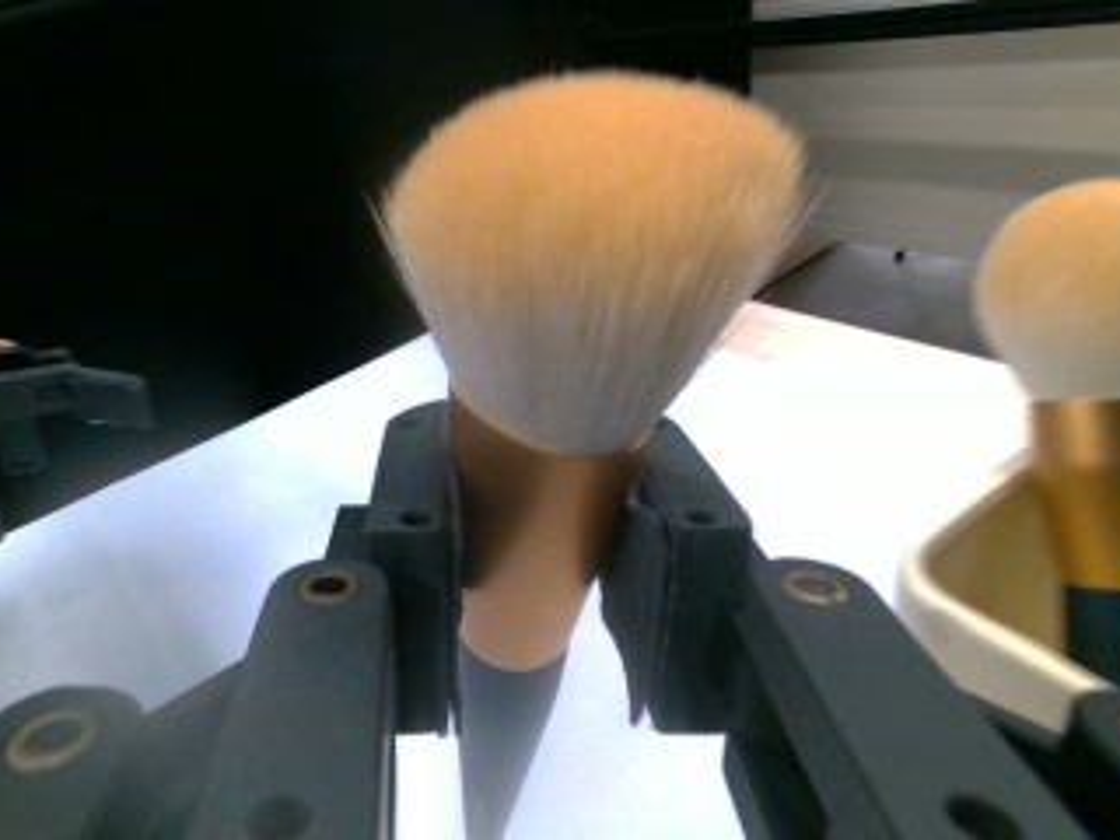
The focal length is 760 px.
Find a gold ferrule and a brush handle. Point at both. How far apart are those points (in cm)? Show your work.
Gold ferrule: pixel (1100, 439), depth ~ 17.7 cm
Brush handle: pixel (1104, 614), depth ~ 17.9 cm
Difference across the image ~ 4.2 cm
Depth difference = 17.9 - 17.7 = 0.2 cm
Straight-line distance = sqrt(difference across the image**2 + depth difference**2) = sqrt(4.2**2 + 0.2**2) = 4.2 cm
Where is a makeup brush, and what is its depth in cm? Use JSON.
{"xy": [1090, 267], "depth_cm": 16.9}
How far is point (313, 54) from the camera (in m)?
1.277
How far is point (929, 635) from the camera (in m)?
0.172
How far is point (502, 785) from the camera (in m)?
0.143
